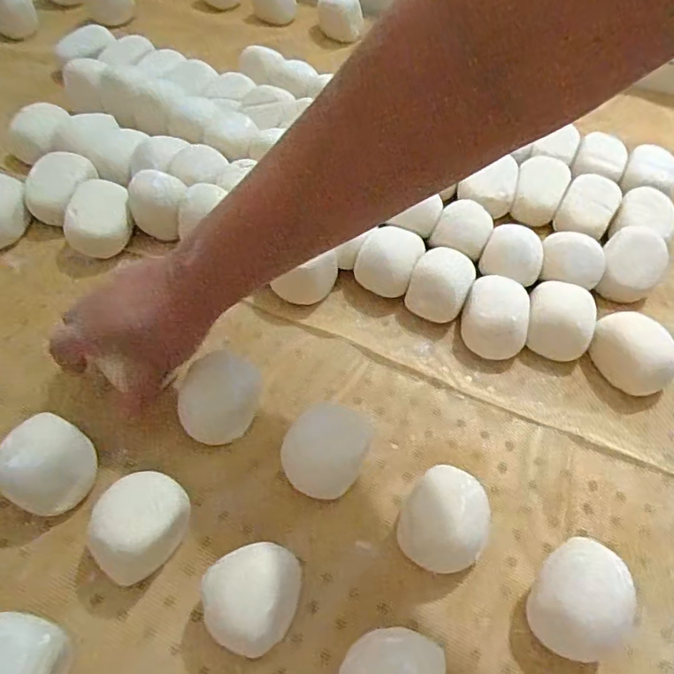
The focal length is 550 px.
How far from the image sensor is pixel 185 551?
0.36 metres

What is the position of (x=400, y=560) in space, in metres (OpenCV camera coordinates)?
(0.042, 0.150, 0.368)

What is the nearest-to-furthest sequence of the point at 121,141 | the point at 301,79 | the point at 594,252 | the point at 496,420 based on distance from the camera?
the point at 496,420
the point at 594,252
the point at 121,141
the point at 301,79

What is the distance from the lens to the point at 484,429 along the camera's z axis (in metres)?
0.43

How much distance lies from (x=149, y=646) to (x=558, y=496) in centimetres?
29.2

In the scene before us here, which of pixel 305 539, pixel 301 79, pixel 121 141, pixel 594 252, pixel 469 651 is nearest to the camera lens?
pixel 469 651

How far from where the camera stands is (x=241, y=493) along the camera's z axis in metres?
0.39

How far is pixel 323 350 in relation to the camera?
1.521 feet

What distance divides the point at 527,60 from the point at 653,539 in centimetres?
32.7

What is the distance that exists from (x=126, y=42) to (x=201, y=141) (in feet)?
0.73

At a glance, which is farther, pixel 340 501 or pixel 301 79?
pixel 301 79

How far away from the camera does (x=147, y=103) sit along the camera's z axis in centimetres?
58.0

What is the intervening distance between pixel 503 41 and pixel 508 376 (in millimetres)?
287

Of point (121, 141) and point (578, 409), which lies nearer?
point (578, 409)

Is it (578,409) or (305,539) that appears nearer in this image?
(305,539)

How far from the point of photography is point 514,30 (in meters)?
0.23

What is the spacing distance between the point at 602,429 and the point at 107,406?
1.257 ft

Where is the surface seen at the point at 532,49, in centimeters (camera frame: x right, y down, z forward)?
(8.4, -12.3, 23.4)

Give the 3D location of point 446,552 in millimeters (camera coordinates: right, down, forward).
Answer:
(66, 130, 332)

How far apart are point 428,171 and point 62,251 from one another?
387 millimetres

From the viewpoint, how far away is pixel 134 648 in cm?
33.1

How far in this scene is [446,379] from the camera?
1.491ft

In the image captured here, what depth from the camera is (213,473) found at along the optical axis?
393 mm
